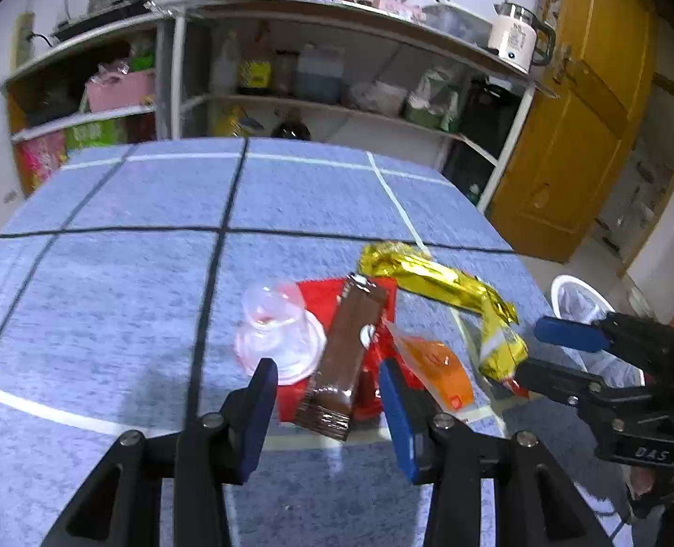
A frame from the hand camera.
depth at the orange packet at (434, 371) (cm): 14.2
the red wrapper at (325, 296) or the brown bar wrapper at (347, 357) farther away: red wrapper
camera-to-long gold wrapper at (429, 277) distance (cm): 19.0
the spot at (374, 59) distance from lens (cm): 90.6
the spot at (382, 89) camera depth (cm): 86.3
the spot at (406, 130) observed depth (cm): 112.8
distance camera to the spot at (298, 470) (cm): 10.2
sensor-to-spot at (183, 370) distance (cm): 12.3
